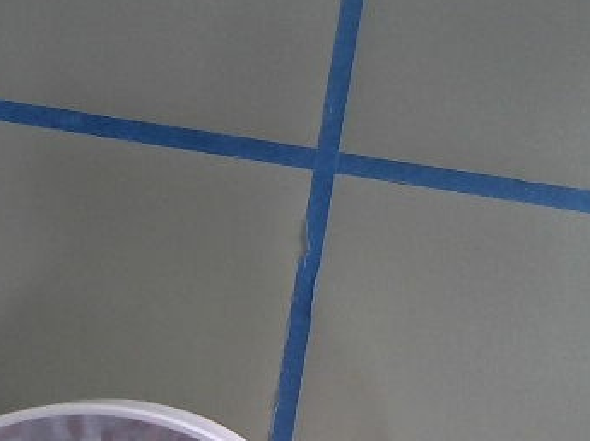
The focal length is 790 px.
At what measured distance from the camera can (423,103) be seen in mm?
360

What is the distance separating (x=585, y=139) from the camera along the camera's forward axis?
0.36m

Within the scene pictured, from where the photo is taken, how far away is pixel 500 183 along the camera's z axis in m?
0.36

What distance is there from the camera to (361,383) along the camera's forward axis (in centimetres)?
36.6

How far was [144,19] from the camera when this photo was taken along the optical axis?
364 millimetres

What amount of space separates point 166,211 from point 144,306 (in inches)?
1.78

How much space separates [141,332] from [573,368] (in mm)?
196

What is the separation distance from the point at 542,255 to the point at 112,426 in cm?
19.9

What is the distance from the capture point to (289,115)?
14.29 inches

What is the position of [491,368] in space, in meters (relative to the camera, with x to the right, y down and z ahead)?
(0.088, 0.066, 0.363)

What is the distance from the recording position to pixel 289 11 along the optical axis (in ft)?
1.19

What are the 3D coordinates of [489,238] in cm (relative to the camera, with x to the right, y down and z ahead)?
(8.8, 0.8, 36.1)

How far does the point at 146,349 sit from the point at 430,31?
0.20 m

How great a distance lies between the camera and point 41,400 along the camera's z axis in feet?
1.22

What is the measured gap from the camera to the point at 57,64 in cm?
36.7

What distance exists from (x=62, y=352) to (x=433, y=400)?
0.17 m

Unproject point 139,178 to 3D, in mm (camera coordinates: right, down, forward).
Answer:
(-73, -20, 367)

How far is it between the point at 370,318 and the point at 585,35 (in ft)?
0.53
